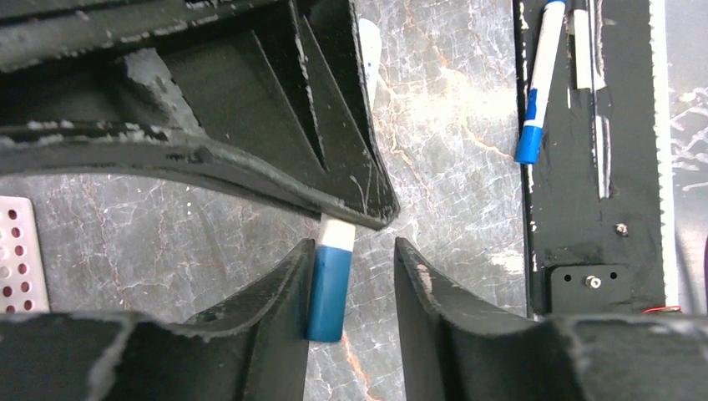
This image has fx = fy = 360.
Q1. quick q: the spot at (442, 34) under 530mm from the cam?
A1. yes

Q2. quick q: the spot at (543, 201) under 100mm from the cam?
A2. no

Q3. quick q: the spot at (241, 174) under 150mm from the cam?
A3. yes

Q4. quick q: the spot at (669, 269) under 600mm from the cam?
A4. yes

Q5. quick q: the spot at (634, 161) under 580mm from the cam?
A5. yes

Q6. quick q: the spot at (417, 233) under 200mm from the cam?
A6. no

